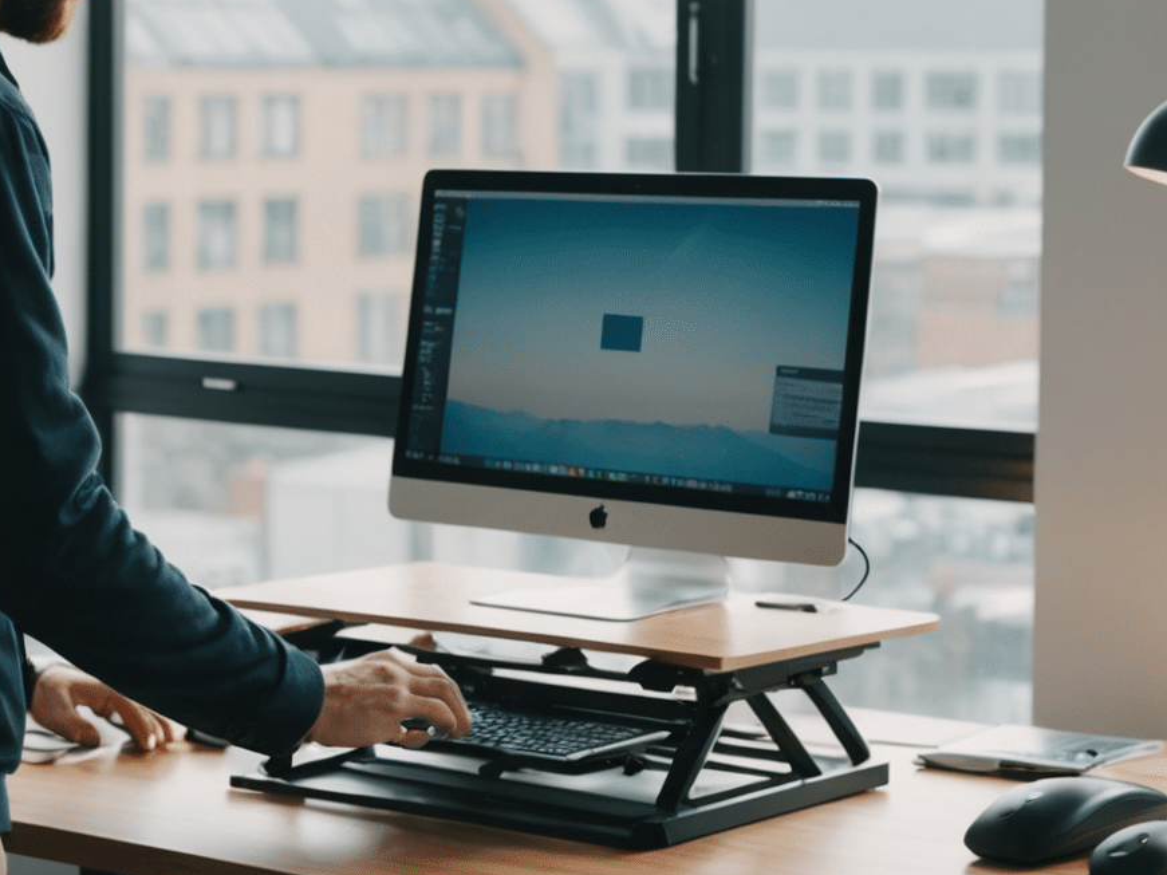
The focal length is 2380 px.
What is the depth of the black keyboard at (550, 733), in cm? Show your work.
Edge pixels: (472, 712), (668, 738)
True size ≈ 17.9 cm
Size in pixels = √((668 − 472)² + (738 − 712)²) = 198 px
Depth = focal length × true size / size in pixels = 2380 × 17.9 / 198 = 215.2 cm
